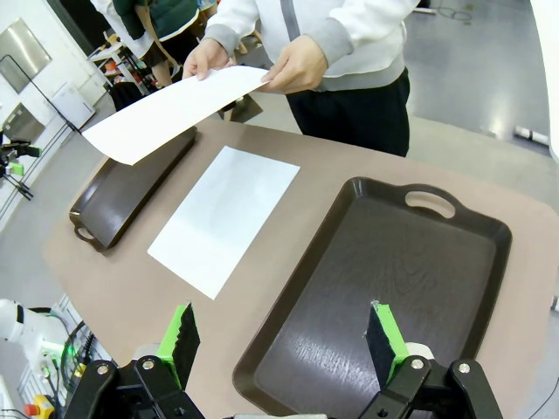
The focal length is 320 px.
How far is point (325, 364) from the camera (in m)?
0.400
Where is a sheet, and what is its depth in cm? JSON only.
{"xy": [201, 244], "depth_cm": 58.5}
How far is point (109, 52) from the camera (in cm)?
241.7
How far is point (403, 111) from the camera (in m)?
0.790
